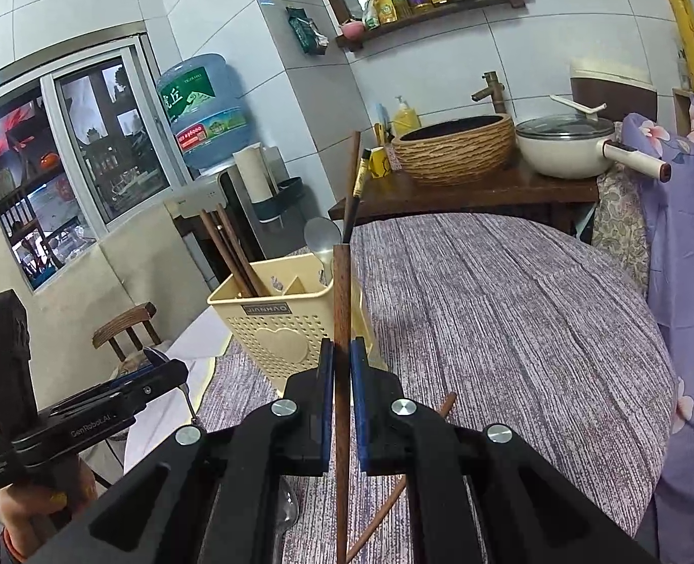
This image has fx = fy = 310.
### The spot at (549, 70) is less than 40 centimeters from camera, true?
no

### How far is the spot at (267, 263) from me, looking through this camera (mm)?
Estimated at 322 millimeters.

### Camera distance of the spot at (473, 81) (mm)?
Roughly 863 millimeters.

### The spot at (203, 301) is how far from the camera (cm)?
112.3 centimeters from the camera.

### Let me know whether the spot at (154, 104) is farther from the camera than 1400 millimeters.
no

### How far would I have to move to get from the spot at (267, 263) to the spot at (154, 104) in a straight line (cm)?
I get 109.7 centimeters.

